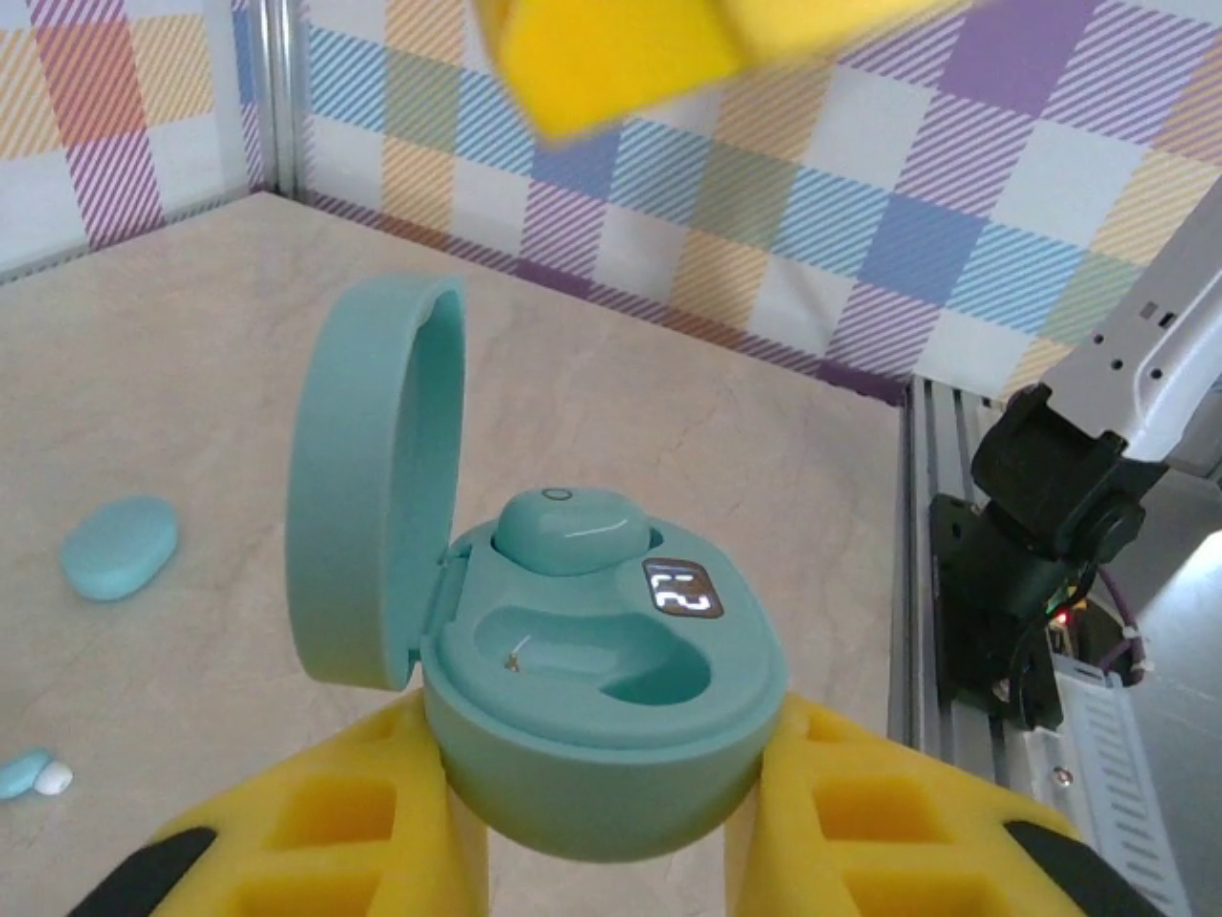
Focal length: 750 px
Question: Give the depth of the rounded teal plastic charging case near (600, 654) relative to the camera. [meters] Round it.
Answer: 0.08m.

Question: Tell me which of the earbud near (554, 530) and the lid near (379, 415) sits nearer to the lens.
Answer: The lid.

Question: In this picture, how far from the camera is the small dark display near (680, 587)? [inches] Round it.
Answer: 4in.

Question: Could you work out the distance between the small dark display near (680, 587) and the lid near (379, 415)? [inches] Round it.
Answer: 2in.

